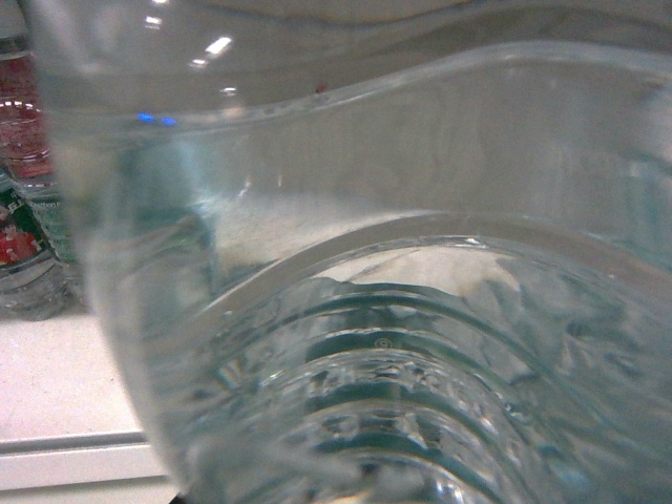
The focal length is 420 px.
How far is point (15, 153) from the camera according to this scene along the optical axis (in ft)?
0.80

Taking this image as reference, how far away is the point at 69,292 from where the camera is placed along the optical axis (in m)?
0.33

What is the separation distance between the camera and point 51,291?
0.33 m

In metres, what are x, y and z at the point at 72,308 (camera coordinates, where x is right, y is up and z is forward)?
(-0.225, -0.039, 0.347)

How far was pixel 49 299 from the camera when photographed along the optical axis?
33.0 cm

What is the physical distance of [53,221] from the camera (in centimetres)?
26.8

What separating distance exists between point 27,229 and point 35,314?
0.08 meters

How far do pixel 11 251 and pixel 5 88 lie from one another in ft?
0.39

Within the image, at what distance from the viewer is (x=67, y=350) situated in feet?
1.06

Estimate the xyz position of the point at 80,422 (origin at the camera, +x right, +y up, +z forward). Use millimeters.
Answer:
(-176, -107, 278)

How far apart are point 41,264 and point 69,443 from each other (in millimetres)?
134

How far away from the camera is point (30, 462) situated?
262 millimetres

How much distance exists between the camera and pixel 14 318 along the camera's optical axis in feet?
1.10

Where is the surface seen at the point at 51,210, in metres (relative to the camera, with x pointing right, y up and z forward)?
(-0.184, 0.032, 0.262)

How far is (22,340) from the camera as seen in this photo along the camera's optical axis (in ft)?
1.08

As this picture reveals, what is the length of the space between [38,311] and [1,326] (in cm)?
4.3

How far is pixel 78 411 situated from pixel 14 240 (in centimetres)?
12.7
